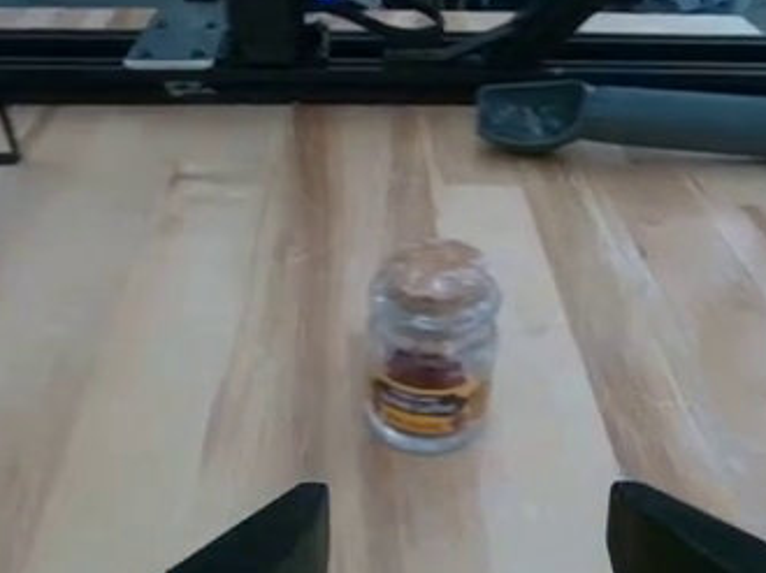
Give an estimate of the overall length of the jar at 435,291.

67 mm, roughly.

